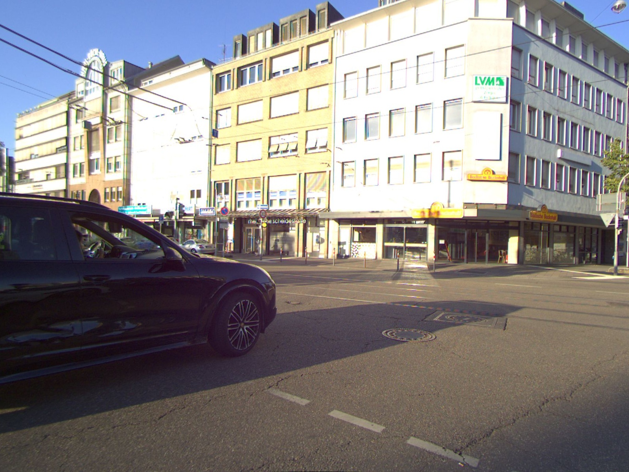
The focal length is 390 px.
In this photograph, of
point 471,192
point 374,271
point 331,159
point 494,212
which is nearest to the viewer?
point 374,271

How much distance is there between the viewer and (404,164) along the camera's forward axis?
82.5 feet

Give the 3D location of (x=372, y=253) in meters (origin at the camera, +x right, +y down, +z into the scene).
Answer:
(3.97, 1.17, 26.61)

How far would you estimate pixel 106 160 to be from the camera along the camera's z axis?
45.4 m

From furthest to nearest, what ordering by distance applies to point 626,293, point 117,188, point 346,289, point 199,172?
1. point 117,188
2. point 199,172
3. point 626,293
4. point 346,289

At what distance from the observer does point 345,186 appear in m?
27.6

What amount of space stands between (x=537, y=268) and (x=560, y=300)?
1302 cm

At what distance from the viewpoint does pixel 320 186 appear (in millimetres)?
29143

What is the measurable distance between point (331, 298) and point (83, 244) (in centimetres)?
545

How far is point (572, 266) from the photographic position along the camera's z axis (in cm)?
2313

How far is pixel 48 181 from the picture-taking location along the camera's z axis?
5372 cm

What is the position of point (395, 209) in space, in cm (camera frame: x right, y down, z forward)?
(500, -158, 2370)

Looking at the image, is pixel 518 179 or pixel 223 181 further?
pixel 223 181

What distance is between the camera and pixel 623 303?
9479 millimetres

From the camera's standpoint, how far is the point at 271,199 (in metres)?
32.3

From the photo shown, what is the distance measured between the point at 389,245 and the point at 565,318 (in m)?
19.4

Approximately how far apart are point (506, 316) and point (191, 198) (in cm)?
3442

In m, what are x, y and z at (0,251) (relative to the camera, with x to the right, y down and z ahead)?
(-2.44, 0.12, 3.05)

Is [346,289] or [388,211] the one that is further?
[388,211]

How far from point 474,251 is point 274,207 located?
50.9ft

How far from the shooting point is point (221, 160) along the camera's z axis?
116 feet

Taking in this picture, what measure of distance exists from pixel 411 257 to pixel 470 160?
6.70 m

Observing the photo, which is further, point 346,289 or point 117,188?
point 117,188
